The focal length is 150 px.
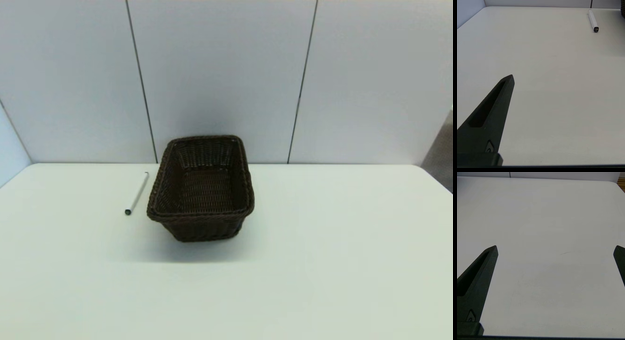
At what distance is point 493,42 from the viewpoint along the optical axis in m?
0.387

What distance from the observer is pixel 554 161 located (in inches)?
6.46

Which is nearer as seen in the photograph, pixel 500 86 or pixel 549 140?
pixel 500 86

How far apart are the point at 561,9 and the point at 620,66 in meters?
0.383

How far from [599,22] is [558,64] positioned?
26.9 centimetres

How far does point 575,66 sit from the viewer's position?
0.291 m

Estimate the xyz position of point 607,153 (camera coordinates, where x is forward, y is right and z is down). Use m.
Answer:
(0.162, 0.076, 0.080)

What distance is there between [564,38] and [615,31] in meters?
0.152

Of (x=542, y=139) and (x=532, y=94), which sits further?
(x=532, y=94)

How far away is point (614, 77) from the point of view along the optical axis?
25.8cm

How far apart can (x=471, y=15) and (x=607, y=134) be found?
552mm

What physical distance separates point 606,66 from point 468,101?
0.248 meters

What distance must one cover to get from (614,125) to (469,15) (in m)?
0.544

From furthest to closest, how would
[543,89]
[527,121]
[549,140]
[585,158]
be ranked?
[543,89] > [527,121] > [549,140] > [585,158]

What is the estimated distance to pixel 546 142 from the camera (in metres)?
0.182

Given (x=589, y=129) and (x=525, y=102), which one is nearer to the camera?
(x=589, y=129)

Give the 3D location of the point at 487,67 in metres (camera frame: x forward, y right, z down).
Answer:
(0.309, -0.103, -0.032)

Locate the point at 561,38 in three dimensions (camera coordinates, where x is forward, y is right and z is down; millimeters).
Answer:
(383, 54, -117)

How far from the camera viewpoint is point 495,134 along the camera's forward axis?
0.086 meters

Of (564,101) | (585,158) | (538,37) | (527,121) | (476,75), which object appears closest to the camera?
(585,158)

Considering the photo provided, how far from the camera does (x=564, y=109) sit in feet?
0.706

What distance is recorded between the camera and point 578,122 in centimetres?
19.7

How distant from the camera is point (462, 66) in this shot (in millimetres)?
317
